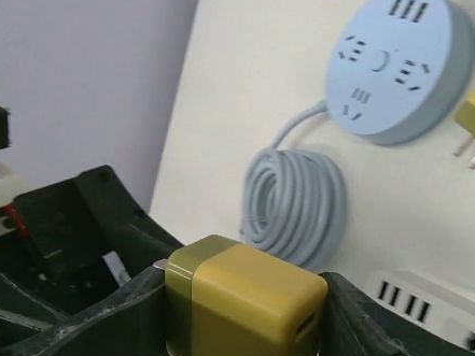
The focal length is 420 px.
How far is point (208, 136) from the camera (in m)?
0.561
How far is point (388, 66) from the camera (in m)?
0.294
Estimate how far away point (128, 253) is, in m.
0.235
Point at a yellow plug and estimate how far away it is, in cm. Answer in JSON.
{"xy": [245, 307], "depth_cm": 11.1}
